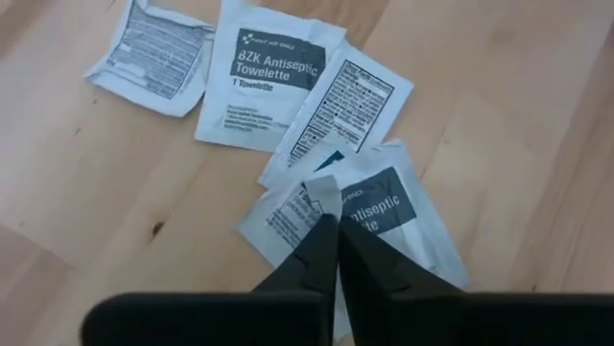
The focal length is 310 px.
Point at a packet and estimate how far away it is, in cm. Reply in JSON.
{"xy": [152, 68], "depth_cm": 11.9}
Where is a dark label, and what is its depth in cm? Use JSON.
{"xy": [275, 58], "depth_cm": 12.2}
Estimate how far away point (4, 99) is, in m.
0.12
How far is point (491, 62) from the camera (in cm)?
12.5
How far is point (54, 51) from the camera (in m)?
0.12
